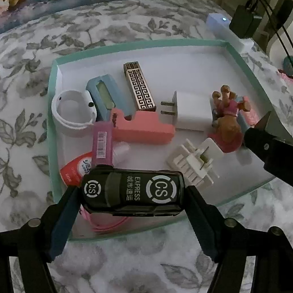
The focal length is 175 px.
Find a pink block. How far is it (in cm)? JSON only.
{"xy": [143, 128], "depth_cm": 17.7}
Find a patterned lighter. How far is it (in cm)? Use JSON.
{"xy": [138, 86], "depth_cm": 20.3}
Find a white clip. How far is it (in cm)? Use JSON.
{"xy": [193, 161], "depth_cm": 14.1}
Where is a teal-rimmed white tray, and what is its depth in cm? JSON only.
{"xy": [240, 63], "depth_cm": 22.4}
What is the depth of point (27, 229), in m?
0.064
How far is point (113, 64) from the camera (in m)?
0.236
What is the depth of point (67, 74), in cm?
23.0
